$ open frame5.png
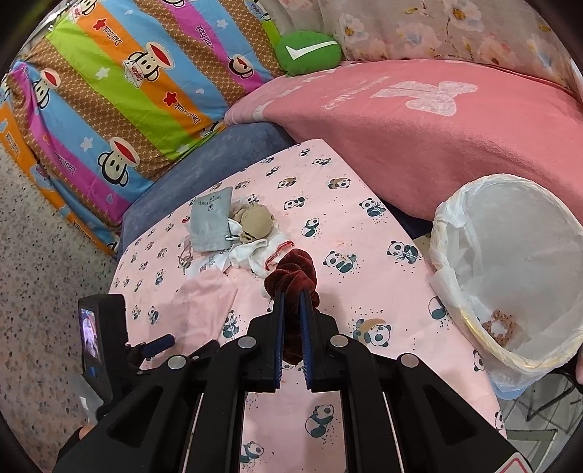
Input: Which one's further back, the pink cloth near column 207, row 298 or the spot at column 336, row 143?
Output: spot at column 336, row 143
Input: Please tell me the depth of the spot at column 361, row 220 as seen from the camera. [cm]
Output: 27.0
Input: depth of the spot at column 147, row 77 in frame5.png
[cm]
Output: 59.7
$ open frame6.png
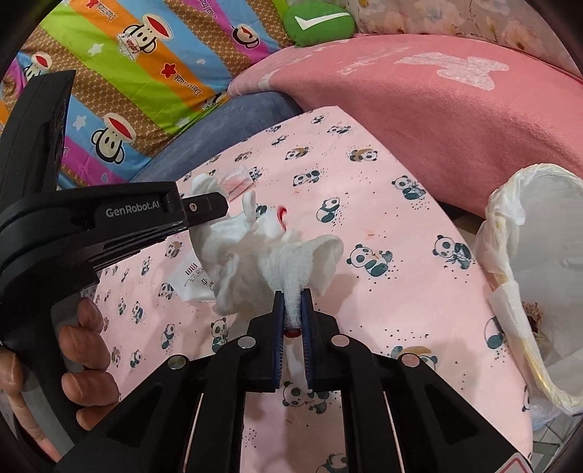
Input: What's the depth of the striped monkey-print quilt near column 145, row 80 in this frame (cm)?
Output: 55.9
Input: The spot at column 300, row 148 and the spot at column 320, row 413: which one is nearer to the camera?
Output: spot at column 320, row 413
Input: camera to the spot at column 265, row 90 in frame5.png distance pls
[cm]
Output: 90.6
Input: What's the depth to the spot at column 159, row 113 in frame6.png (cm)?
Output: 69.2
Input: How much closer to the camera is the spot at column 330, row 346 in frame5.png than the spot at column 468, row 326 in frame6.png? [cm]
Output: 3.8
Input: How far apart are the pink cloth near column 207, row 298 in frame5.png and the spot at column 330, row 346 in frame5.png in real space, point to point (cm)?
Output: 25.5
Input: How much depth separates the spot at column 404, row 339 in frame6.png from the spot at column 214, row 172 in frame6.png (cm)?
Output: 25.2
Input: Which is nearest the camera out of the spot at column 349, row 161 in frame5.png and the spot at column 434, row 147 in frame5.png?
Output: spot at column 434, row 147 in frame5.png
